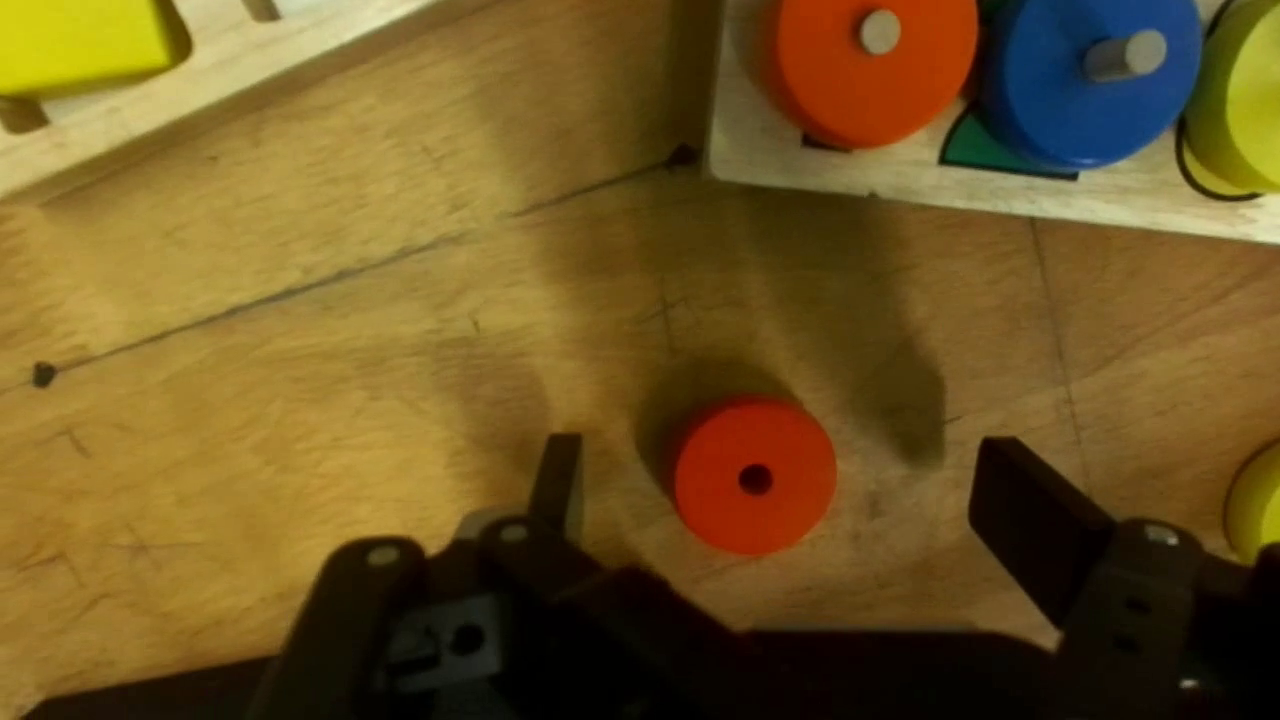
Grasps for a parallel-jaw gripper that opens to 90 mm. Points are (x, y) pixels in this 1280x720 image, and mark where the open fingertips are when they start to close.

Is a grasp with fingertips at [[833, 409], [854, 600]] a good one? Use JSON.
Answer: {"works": false, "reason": "slips"}

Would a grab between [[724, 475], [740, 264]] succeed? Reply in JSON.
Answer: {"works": false, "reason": "finger_hits_object"}

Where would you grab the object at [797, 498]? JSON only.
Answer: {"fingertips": [[631, 522], [866, 409]]}

